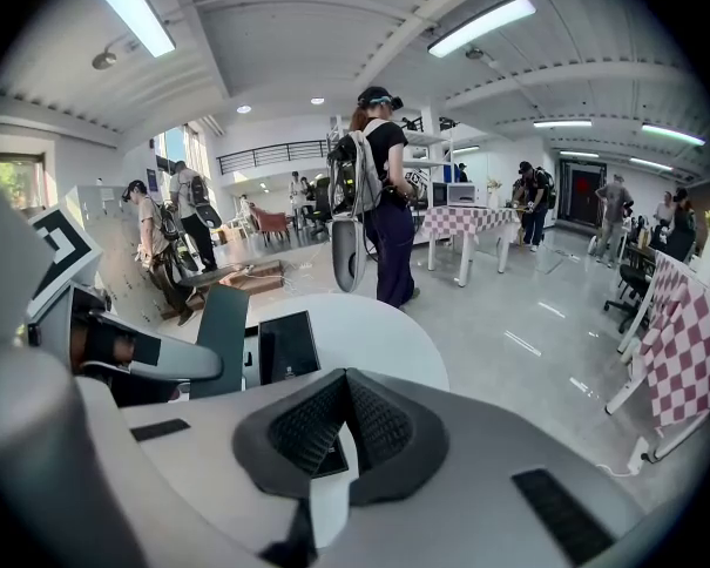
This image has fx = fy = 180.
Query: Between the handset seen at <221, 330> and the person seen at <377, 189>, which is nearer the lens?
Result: the handset
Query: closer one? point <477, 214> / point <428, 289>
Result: point <477, 214>
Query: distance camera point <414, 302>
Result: 1.61 meters
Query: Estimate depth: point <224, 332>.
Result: 0.15 meters
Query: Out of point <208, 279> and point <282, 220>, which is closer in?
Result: point <208, 279>
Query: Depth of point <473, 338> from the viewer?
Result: 1.13 meters
